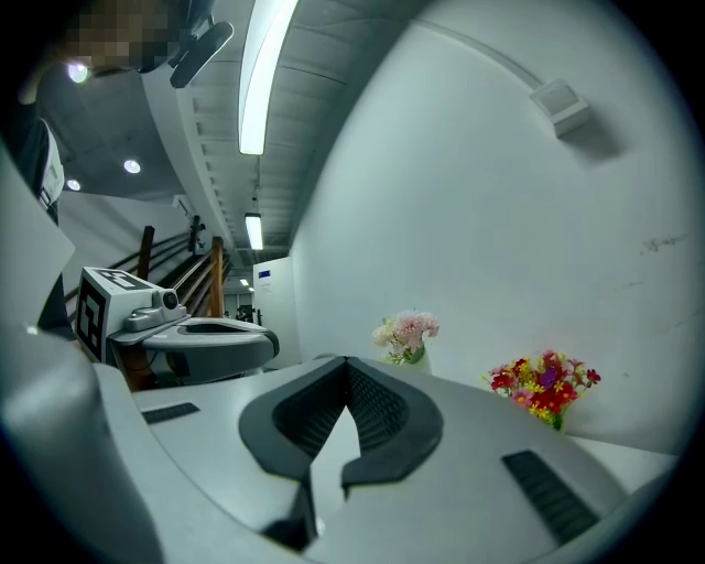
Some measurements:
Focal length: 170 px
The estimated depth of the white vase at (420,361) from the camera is 1.1 feet.
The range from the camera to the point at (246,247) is 10.7 feet.
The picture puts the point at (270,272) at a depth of 9.7 feet.
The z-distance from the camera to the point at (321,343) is 4.8 feet.
